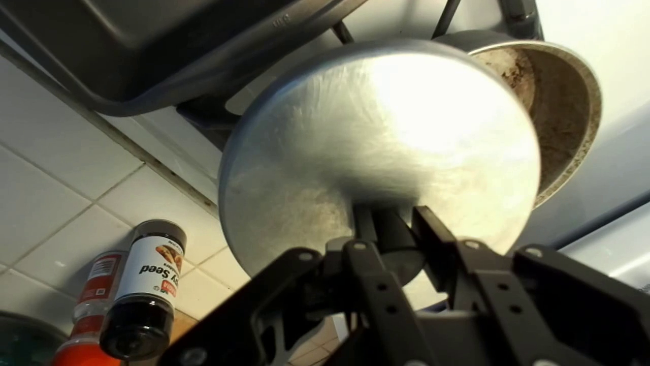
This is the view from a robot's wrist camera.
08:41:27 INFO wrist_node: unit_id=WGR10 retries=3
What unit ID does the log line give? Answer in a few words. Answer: WGR10
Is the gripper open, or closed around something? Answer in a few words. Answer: Closed around a knob
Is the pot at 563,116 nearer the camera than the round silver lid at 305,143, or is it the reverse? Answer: The round silver lid
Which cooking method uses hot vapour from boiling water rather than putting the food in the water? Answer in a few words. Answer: Steaming
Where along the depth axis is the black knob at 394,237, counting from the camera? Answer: ~0.150 metres
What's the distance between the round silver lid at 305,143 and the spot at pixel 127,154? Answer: ~0.205 metres
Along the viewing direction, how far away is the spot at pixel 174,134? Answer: ~0.291 metres
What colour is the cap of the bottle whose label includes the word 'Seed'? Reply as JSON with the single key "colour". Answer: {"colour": "black"}
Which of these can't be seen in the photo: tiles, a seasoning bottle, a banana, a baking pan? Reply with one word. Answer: Banana
